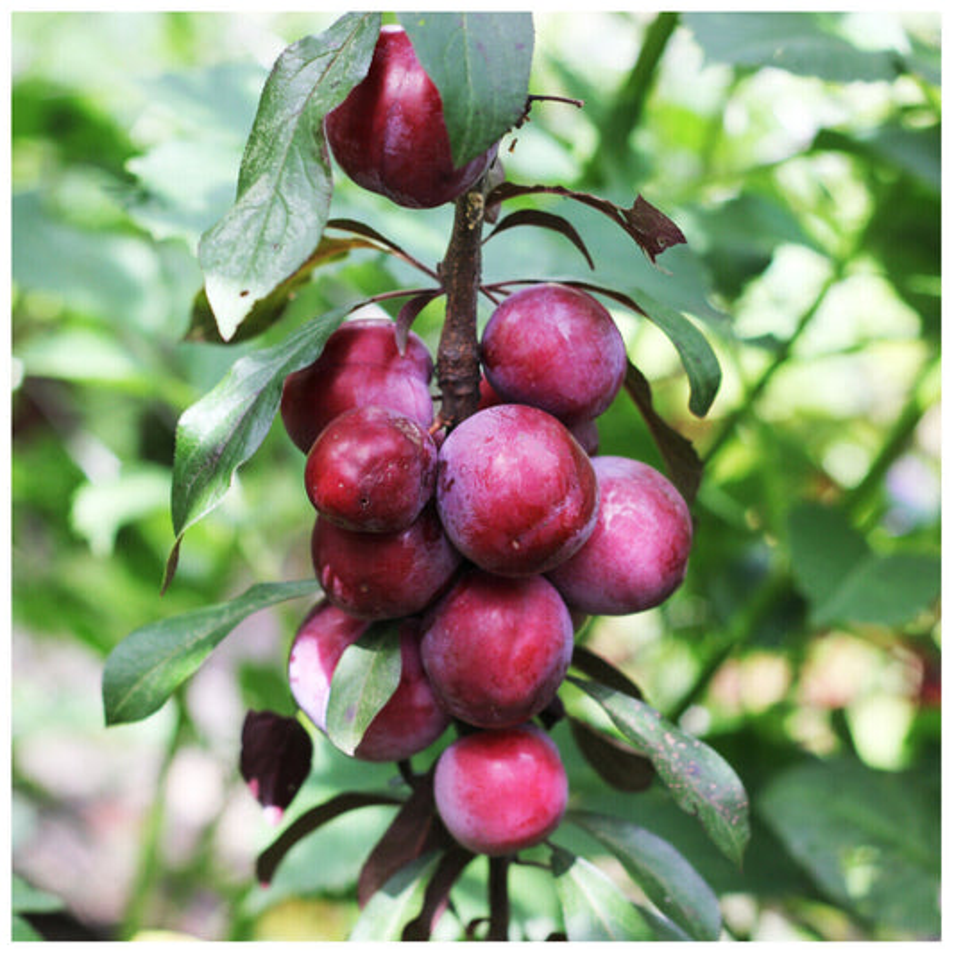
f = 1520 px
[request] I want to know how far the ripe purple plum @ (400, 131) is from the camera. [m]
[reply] 0.366 meters
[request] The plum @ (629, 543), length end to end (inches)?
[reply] 1.6 inches
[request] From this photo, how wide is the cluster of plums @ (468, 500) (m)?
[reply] 0.091 meters
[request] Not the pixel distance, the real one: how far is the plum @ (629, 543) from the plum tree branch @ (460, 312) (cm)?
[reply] 7.6 centimeters
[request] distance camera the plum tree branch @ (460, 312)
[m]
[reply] 0.402 meters
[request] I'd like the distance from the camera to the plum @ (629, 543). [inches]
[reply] 15.9 inches
